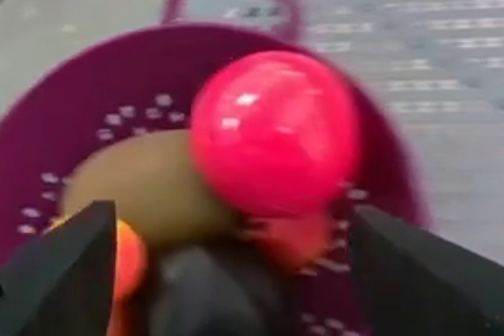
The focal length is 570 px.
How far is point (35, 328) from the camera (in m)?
0.065
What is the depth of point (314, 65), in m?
0.183
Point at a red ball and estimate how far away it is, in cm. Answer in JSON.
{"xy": [275, 114], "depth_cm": 17.0}
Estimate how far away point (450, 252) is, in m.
0.083
